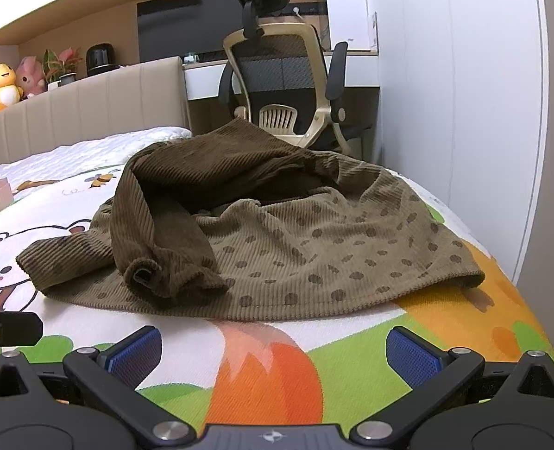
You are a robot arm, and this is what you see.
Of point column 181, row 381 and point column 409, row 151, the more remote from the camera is point column 409, row 151.
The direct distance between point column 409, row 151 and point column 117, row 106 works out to 133.7 cm.
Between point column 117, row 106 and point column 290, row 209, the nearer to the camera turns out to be point column 290, row 209.
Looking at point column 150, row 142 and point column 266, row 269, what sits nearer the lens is point column 266, row 269.
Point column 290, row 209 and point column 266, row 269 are 8.7 cm apart.
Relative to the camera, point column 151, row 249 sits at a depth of 23.6 cm.
